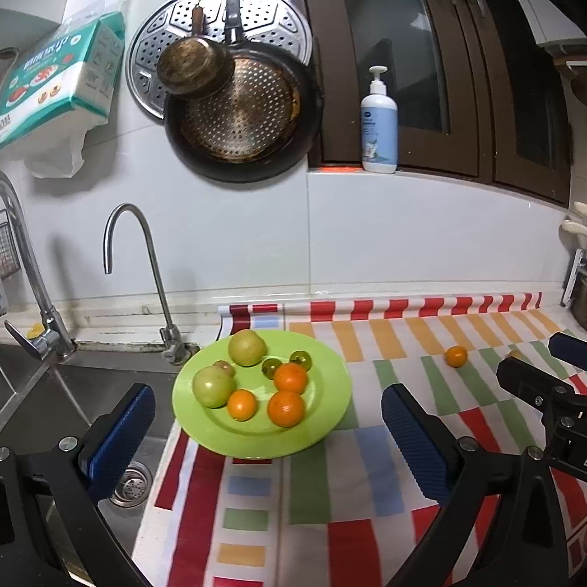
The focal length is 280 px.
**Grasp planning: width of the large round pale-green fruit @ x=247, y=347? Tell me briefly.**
That'd be about 4.9 centimetres.

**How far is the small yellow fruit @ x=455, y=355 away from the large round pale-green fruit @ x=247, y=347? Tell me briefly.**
My estimate is 29.7 centimetres.

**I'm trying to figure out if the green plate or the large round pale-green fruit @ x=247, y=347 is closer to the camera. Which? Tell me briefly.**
That's the green plate.

